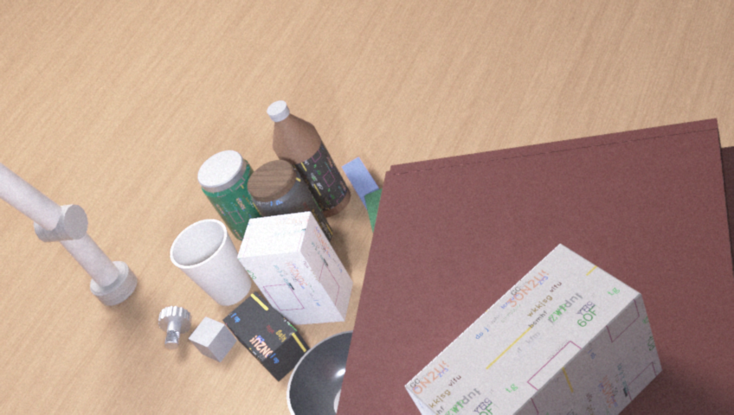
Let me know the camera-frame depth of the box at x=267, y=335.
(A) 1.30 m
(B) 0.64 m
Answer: (A)
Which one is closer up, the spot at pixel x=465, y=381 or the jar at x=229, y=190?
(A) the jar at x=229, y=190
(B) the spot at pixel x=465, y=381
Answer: (B)
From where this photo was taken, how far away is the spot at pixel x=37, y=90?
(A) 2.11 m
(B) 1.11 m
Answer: (A)
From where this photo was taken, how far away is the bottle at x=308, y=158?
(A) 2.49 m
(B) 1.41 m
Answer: (B)
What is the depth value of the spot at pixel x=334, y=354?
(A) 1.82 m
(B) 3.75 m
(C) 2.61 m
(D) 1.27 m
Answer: (D)
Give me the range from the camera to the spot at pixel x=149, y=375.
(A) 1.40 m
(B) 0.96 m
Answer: (A)
